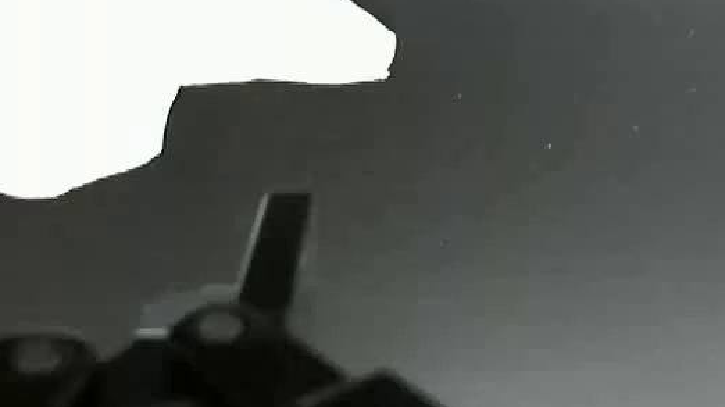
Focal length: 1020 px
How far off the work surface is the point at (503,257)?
Roughly 0.0 centimetres.
